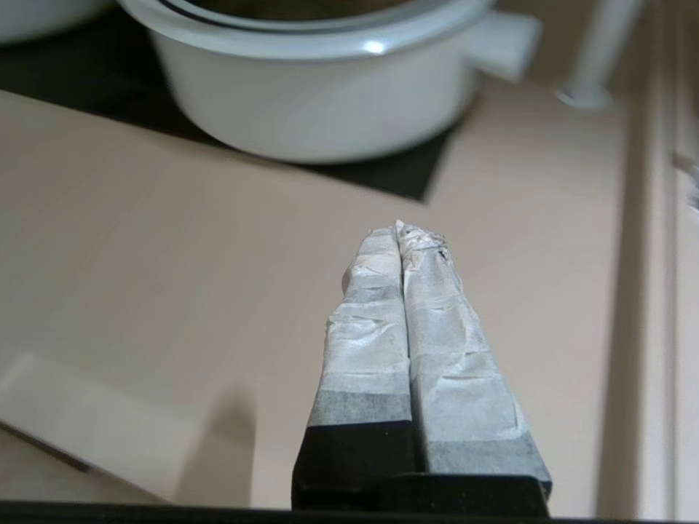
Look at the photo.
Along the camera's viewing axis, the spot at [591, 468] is 27 cm out.
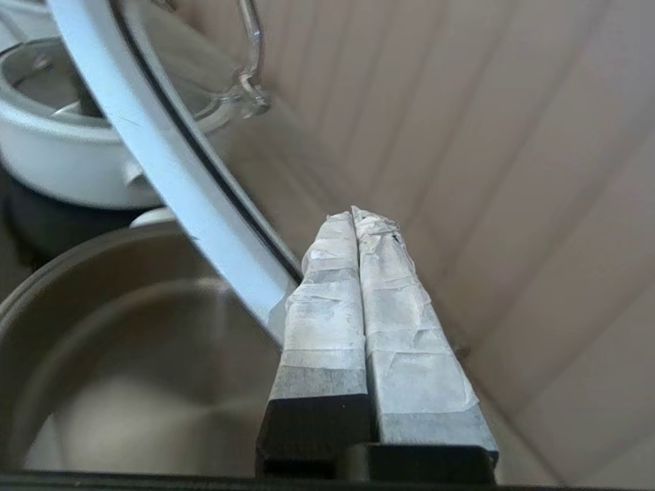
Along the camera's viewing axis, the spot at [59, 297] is 35 cm out.
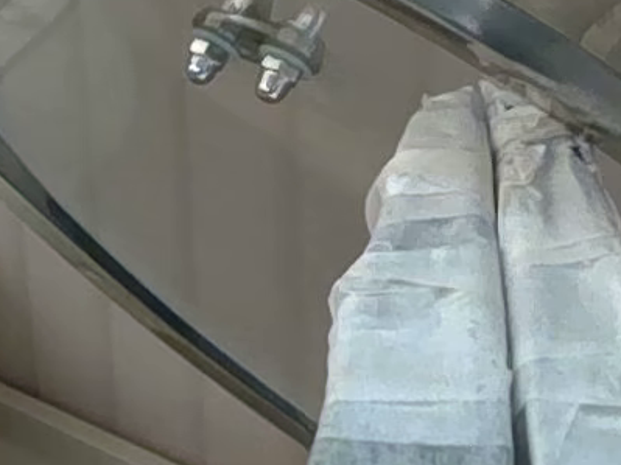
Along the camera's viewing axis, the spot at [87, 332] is 65 cm out.
